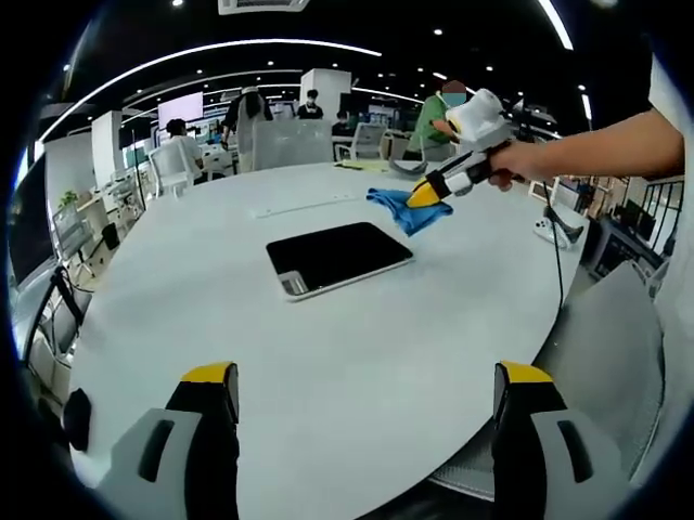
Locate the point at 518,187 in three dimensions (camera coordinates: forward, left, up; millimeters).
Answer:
(1238, -1080, 524)

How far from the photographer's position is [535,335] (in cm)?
26.2

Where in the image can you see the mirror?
[336, 257]

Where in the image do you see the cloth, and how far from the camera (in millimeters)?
(403, 206), 322 millimeters

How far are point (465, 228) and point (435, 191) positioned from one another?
30.6 cm

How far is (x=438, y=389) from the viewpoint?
208 millimetres

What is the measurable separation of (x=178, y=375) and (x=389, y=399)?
0.24 m

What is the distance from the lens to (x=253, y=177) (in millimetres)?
889

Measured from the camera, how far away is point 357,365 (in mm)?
232

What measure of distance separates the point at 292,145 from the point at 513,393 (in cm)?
133.4

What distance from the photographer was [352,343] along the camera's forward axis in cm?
25.5

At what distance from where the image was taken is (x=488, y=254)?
0.45m

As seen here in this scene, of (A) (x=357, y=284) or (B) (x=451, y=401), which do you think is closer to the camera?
(B) (x=451, y=401)

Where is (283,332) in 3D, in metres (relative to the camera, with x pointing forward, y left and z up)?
(0.261, 0.094, -0.082)

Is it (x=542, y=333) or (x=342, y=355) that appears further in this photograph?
(x=542, y=333)

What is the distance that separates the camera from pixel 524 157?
0.22 meters

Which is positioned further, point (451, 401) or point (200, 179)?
point (200, 179)

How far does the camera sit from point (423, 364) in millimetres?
234

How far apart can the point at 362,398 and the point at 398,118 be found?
21.499ft
